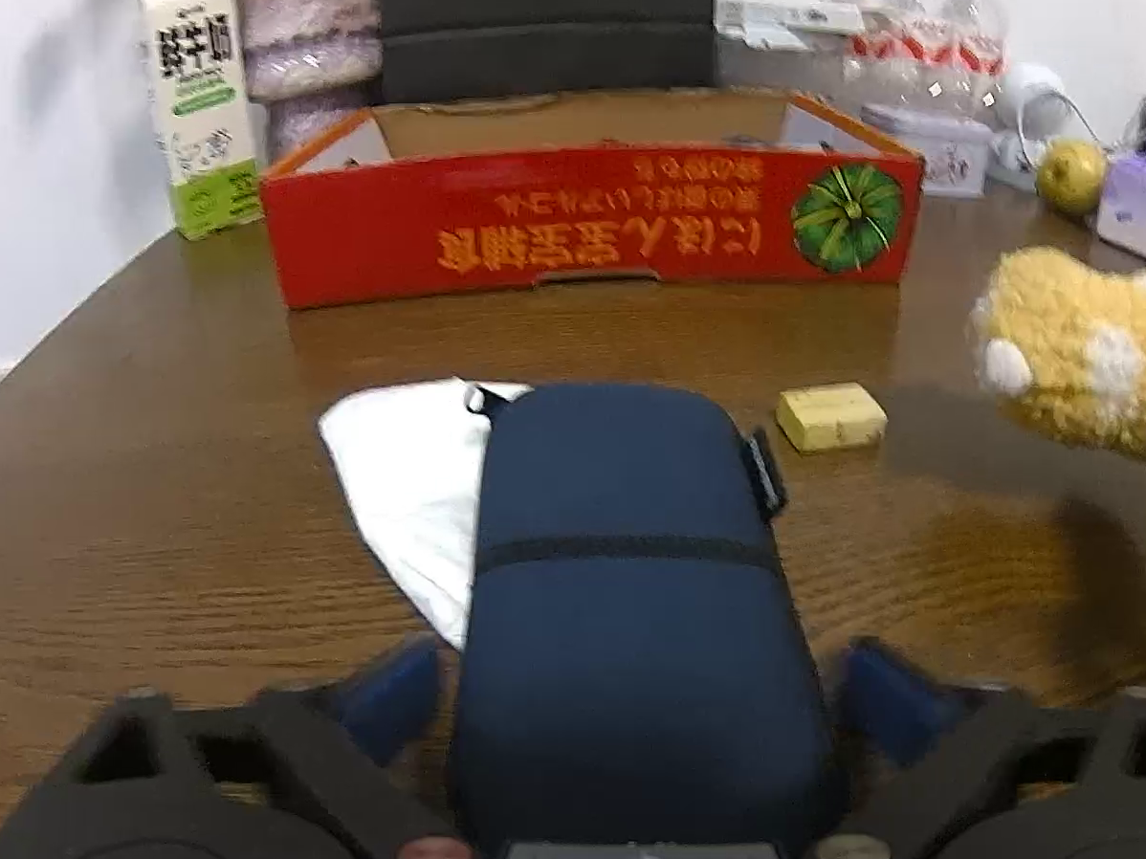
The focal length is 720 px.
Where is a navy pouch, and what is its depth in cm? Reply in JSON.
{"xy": [629, 601], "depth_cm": 13.6}
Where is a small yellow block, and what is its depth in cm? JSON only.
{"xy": [831, 416], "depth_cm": 22.7}
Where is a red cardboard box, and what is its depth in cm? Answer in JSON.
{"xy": [586, 229], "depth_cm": 31.9}
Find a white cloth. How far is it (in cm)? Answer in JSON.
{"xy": [406, 486], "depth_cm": 19.0}
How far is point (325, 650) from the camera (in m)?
0.163
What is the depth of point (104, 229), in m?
0.574
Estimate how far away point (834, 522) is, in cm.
20.4
